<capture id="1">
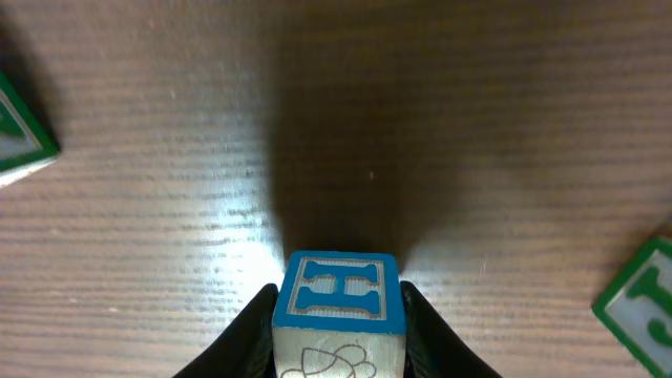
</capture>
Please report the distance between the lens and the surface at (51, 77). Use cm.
About 9.0 cm.
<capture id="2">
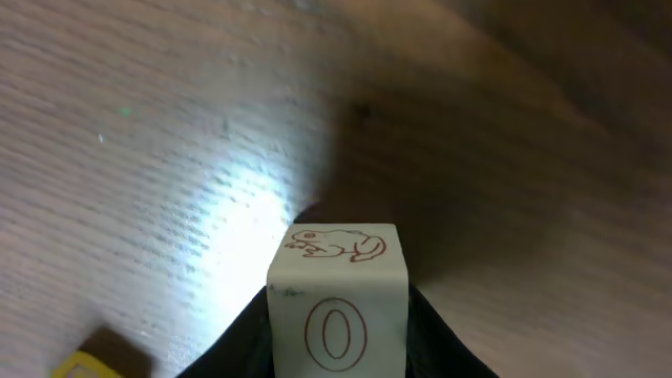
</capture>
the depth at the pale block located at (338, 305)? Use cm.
About 7.3 cm.
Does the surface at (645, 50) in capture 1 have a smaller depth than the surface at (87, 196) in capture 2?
Yep.
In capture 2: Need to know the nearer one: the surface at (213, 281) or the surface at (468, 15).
The surface at (468, 15).
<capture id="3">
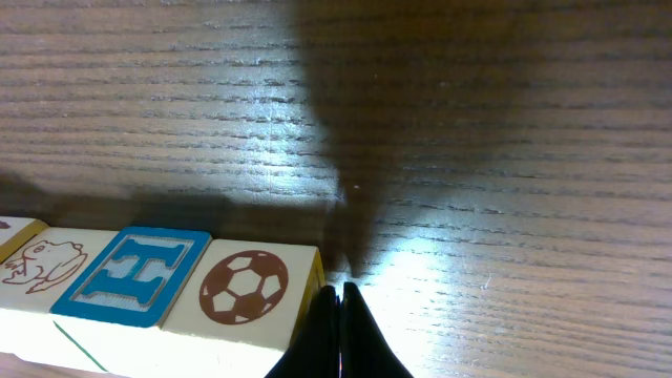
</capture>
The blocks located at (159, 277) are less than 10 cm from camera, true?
Yep.
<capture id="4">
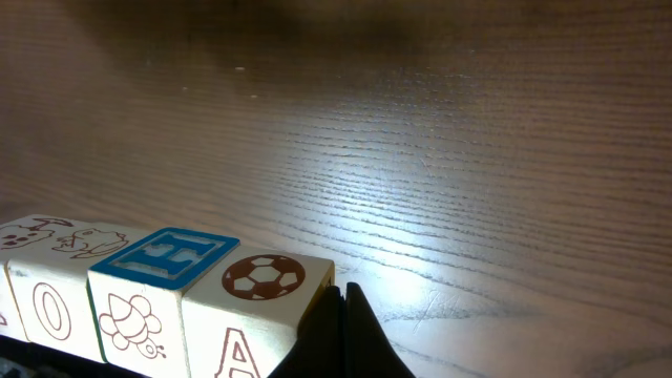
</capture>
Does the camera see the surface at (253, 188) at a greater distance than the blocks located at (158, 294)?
Yep.
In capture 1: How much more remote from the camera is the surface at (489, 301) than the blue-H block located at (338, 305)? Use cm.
About 2.9 cm.
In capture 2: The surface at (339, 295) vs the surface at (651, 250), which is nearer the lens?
The surface at (339, 295).
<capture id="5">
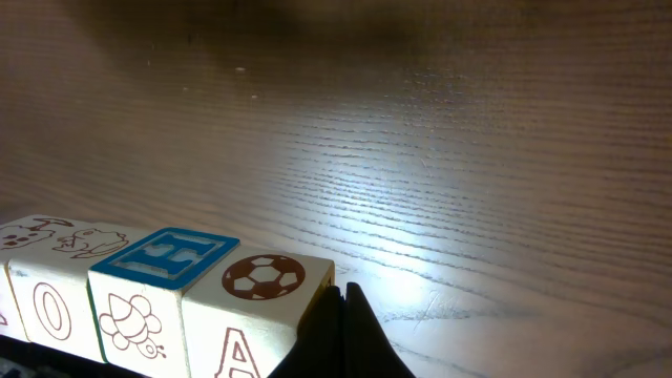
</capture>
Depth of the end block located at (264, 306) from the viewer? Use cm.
About 8.3 cm.
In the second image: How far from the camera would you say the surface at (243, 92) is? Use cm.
About 9.1 cm.
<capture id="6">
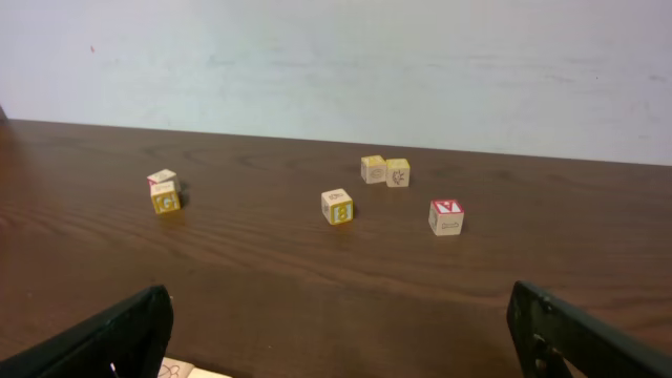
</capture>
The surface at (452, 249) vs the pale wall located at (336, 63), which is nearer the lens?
The surface at (452, 249).
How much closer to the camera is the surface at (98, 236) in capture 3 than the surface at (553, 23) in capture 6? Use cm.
36.0 cm.
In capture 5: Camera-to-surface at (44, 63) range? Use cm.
About 24.9 cm.
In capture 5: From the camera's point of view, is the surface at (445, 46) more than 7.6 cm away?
Yep.
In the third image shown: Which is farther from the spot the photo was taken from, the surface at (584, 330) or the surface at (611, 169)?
The surface at (584, 330).
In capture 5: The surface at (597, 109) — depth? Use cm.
About 15.6 cm.
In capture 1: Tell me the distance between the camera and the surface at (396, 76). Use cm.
About 8.7 cm.
